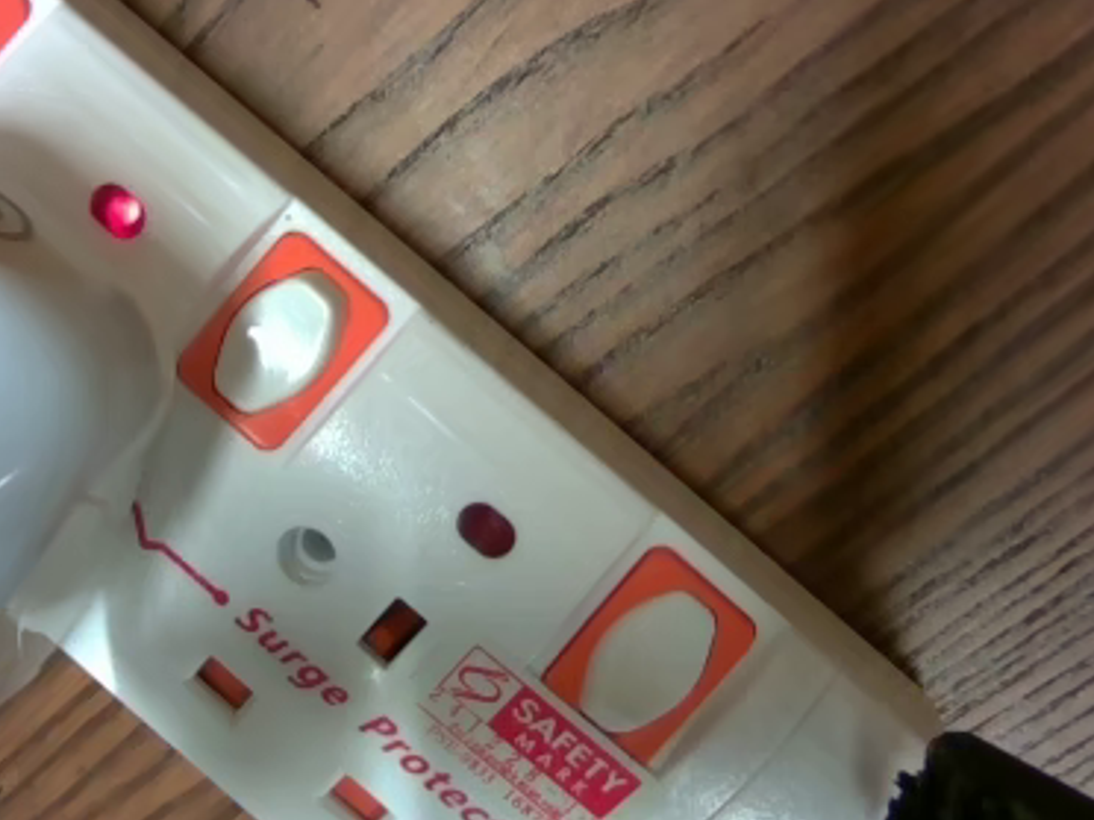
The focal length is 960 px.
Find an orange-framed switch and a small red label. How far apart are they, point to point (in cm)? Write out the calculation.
Orange-framed switch: at (636, 671), depth ≈ 10.6 cm
Small red label: at (539, 730), depth ≈ 10.9 cm
Difference in the image plane ≈ 1.3 cm
Depth difference = 10.9 - 10.6 = 0.3 cm
Total distance = √(difference in the image plane² + depth difference²) = √(1.3² + 0.3²) = 1.3 cm
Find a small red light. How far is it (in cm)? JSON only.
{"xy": [122, 216], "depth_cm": 10.7}
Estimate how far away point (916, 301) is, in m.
0.113
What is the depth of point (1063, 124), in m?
0.105
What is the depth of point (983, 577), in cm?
11.9
